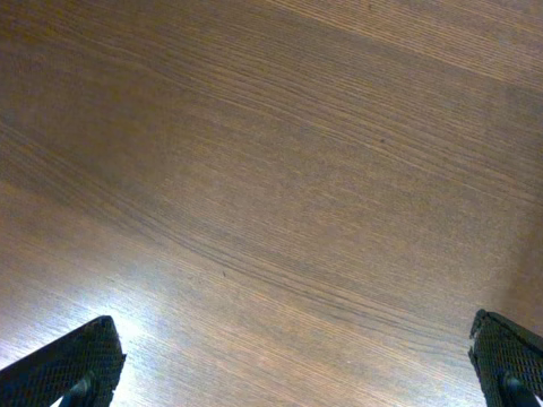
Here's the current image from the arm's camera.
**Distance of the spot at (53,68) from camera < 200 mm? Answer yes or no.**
no

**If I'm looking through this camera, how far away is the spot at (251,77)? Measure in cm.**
It's roughly 38.4 cm from the lens.

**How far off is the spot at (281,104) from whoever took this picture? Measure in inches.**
That's 14.9 in.

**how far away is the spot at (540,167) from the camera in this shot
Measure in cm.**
Roughly 32.5 cm from the viewpoint.

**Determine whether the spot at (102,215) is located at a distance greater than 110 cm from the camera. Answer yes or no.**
no

